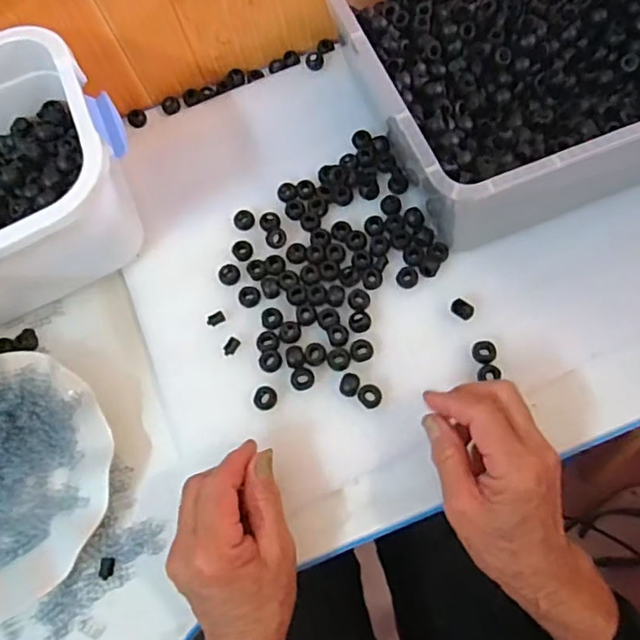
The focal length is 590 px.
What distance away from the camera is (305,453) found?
0.447 m

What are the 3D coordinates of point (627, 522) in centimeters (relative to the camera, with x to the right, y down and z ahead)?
(49.6, 32.3, 94.9)

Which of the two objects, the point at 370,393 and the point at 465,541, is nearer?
the point at 465,541

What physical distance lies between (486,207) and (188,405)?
11.08 inches

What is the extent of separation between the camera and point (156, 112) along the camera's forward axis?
1.902 ft

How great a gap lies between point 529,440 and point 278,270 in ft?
0.769

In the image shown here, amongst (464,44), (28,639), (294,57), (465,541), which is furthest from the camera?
(294,57)

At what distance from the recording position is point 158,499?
0.455 metres

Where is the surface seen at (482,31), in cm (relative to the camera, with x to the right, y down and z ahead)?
(14.1, -24.9, 48.2)

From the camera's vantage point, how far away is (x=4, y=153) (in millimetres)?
493

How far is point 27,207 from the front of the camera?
18.02 inches

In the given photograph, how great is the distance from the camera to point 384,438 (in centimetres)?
44.1

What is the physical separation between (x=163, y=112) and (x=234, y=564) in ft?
1.396

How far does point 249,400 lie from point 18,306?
0.212 m

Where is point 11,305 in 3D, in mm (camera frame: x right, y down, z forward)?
(-251, -14, 494)

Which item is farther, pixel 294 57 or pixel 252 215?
pixel 294 57

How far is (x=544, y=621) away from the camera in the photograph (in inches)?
14.12

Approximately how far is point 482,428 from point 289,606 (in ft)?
0.542

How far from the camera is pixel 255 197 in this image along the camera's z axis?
51.1 centimetres

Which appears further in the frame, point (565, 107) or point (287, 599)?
point (565, 107)

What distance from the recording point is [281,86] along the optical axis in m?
0.556

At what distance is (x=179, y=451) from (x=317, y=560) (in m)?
0.131

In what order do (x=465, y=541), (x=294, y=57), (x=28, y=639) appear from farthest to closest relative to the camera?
(x=294, y=57)
(x=28, y=639)
(x=465, y=541)
